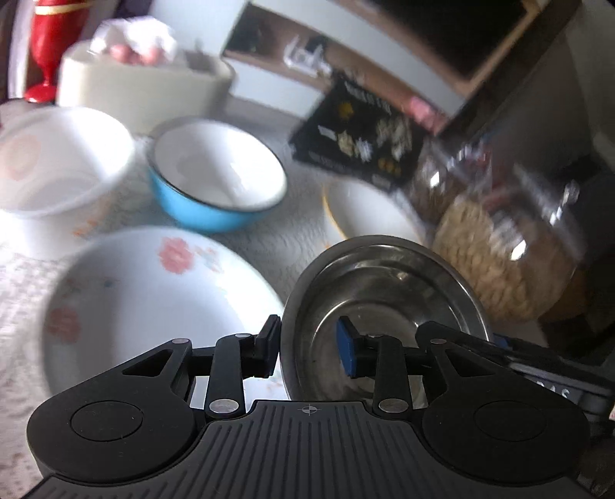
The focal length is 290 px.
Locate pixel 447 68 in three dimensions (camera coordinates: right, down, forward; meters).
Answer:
(1.039, -1.379, 1.634)

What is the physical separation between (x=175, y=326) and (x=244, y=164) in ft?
0.614

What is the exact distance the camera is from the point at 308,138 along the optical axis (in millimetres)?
436

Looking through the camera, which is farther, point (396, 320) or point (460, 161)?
point (460, 161)

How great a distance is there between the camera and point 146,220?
25.1 cm

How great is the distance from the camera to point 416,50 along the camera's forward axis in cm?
150.3

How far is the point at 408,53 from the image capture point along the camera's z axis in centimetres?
141.6

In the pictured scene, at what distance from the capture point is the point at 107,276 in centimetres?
17.8

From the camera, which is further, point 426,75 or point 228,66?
point 426,75

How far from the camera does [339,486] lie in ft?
0.123

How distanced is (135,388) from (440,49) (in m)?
2.286

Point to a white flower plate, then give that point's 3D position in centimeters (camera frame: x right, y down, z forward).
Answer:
(154, 303), at (-12.2, 4.0, 20.3)

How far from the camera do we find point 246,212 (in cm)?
22.7

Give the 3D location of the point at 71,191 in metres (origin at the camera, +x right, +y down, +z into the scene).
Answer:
(-0.243, -0.063, 0.215)

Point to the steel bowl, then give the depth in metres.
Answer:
(384, 319), 0.200 metres

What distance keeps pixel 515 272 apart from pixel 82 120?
0.584m

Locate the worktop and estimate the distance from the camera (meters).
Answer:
(277,234), 0.333 meters

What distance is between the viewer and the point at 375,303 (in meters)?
0.201

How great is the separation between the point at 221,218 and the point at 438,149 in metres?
0.484

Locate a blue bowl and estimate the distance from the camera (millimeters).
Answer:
[215, 180], 308 millimeters

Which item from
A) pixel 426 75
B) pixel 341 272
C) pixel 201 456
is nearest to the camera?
pixel 201 456
